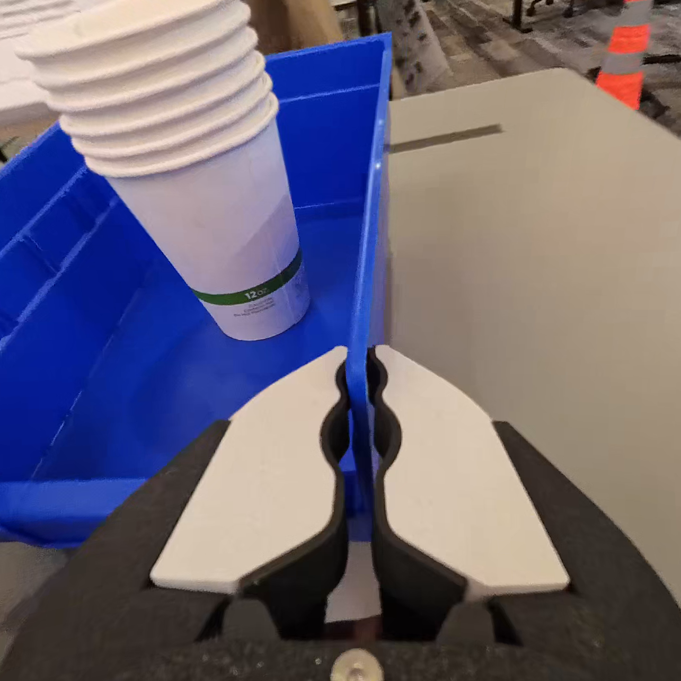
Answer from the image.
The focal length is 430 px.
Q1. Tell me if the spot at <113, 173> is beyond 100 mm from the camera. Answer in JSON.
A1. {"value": true}

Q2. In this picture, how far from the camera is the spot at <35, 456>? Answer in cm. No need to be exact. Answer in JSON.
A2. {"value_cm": 23}

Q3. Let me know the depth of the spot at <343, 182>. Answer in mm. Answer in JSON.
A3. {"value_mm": 342}

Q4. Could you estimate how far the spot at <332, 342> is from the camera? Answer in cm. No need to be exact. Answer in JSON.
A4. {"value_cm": 25}

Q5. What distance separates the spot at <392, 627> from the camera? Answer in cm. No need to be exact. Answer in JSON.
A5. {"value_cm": 15}

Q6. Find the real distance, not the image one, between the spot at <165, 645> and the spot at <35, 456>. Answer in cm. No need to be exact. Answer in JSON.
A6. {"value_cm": 23}

